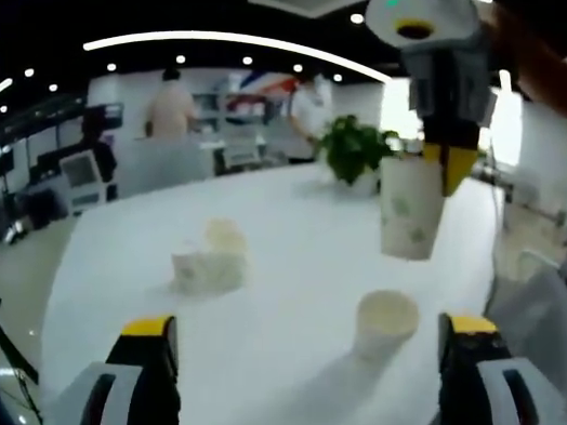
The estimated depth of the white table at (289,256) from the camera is 19.5 in.
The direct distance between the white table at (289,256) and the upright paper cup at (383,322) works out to 11.8 in.
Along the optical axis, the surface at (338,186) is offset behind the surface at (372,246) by 19.1 in.
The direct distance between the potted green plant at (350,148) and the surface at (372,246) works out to 14.3 in.
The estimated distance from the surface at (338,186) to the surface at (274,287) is 28.2 in.
